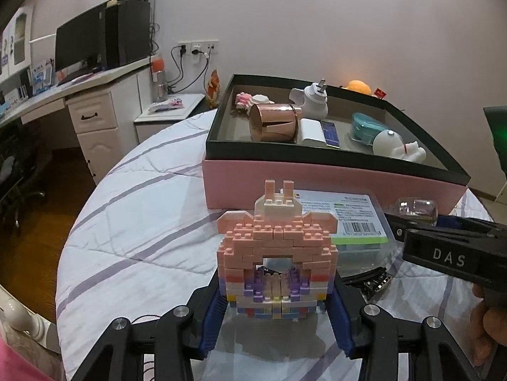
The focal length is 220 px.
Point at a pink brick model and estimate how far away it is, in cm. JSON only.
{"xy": [278, 230], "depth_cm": 8.4}
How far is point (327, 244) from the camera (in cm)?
8.8
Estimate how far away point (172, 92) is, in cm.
112.8
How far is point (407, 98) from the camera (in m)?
1.17
